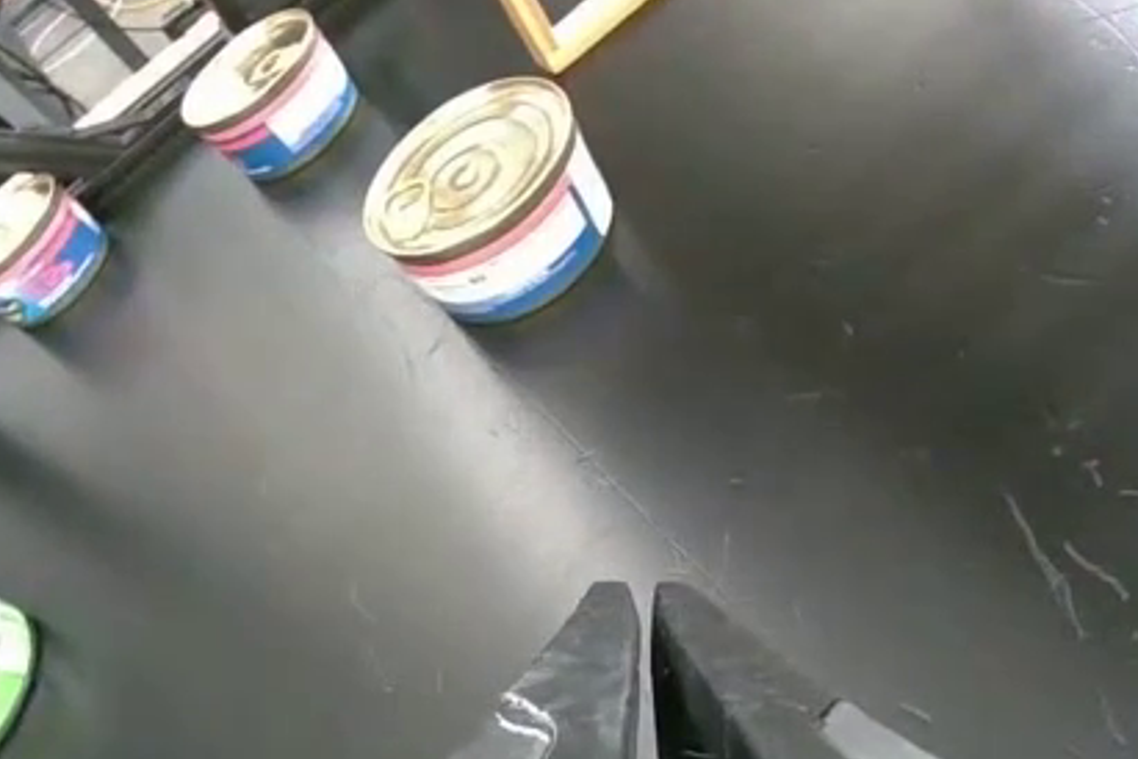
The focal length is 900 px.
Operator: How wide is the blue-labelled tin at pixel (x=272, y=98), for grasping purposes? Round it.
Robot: 8 cm
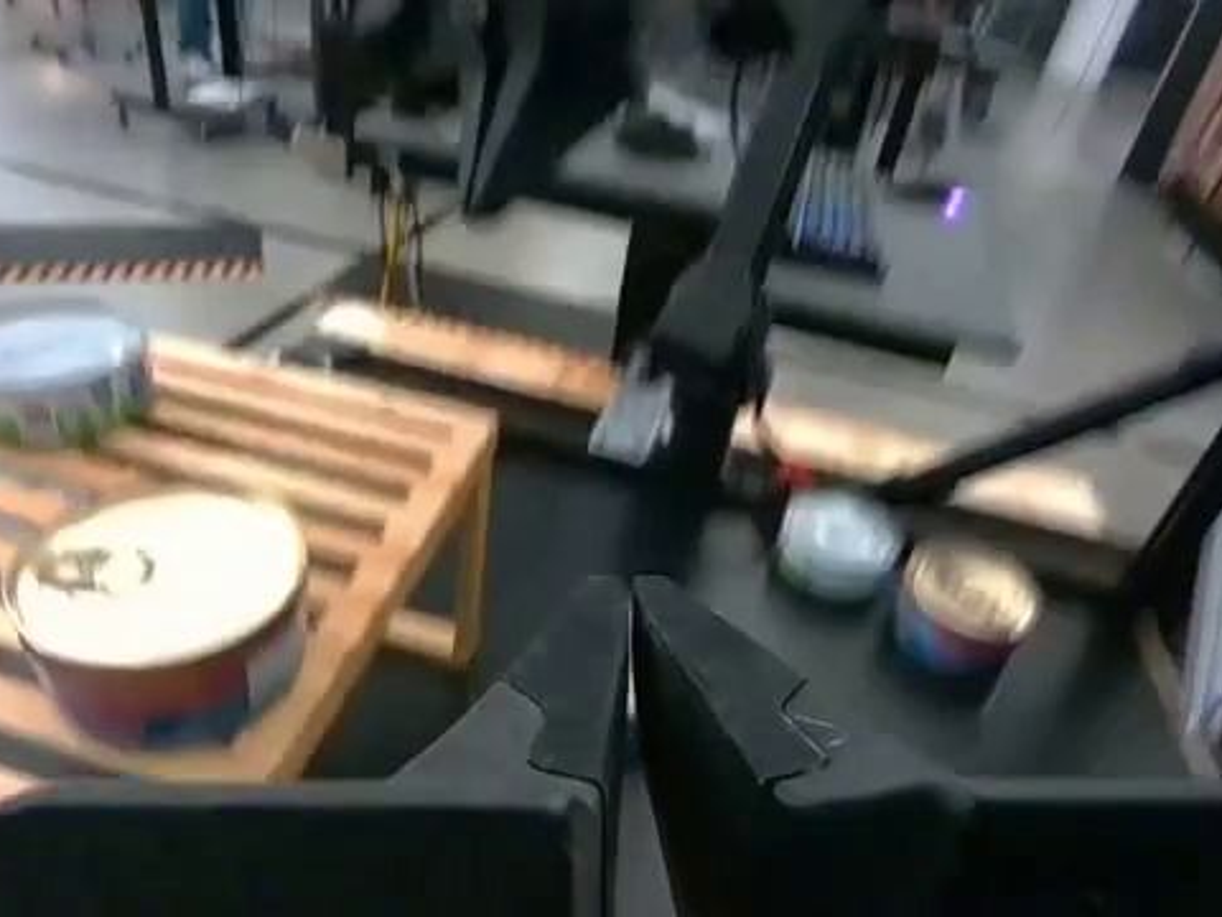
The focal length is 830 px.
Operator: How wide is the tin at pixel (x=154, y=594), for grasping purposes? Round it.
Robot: 7 cm
